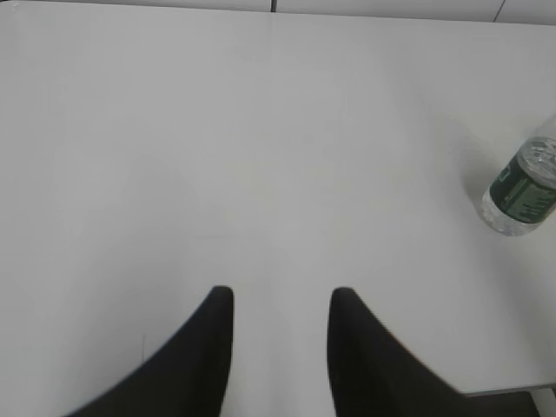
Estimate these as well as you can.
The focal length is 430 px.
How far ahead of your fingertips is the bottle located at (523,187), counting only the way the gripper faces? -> Approx. 270mm.
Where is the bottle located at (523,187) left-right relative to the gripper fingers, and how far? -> Just about 220mm right.
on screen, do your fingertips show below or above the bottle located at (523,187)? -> In the shot, the fingertips are below the bottle located at (523,187).
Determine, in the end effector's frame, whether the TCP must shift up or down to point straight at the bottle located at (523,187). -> The gripper should go down.
